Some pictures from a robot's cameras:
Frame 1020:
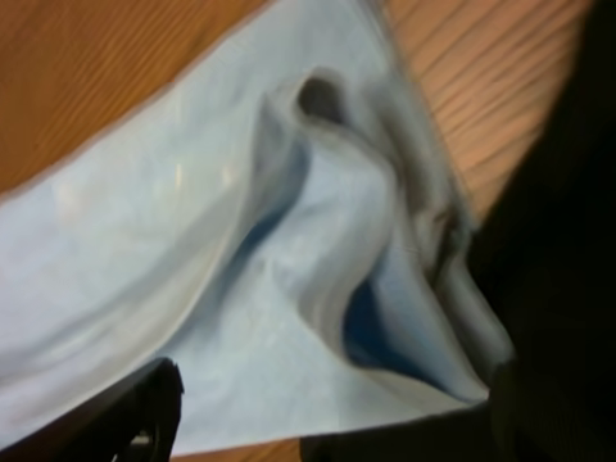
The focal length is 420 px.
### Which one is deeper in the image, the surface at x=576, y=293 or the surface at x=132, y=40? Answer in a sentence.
For the surface at x=132, y=40 versus the surface at x=576, y=293, the deeper object is the surface at x=132, y=40.

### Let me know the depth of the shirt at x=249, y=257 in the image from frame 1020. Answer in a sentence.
The distance between the lens and the shirt at x=249, y=257 in the image from frame 1020 is 212 mm.

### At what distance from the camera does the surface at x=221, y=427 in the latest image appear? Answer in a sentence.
The estimated depth of the surface at x=221, y=427 in the latest image from the camera is 232 mm.

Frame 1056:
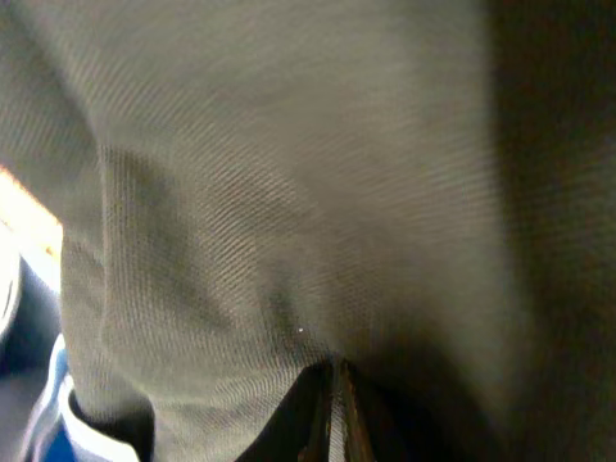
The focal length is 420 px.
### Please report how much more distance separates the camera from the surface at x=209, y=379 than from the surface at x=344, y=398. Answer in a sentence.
The range offset of the surface at x=209, y=379 beyond the surface at x=344, y=398 is 27 mm.

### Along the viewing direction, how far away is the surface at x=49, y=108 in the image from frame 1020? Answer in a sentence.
The depth of the surface at x=49, y=108 in the image from frame 1020 is 260 mm.

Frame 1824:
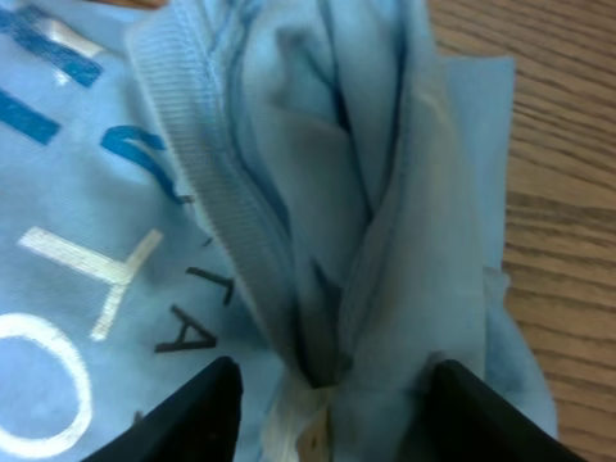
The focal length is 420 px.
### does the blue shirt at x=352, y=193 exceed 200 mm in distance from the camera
no

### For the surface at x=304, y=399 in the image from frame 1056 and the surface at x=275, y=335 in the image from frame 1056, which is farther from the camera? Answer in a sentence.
Comparing the surface at x=275, y=335 in the image from frame 1056 and the surface at x=304, y=399 in the image from frame 1056, the more distant object is the surface at x=275, y=335 in the image from frame 1056.

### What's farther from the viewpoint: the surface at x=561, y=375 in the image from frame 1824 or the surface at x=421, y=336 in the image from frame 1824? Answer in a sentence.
Out of the surface at x=561, y=375 in the image from frame 1824 and the surface at x=421, y=336 in the image from frame 1824, the one further from the camera is the surface at x=561, y=375 in the image from frame 1824.

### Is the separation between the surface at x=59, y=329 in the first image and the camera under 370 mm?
yes

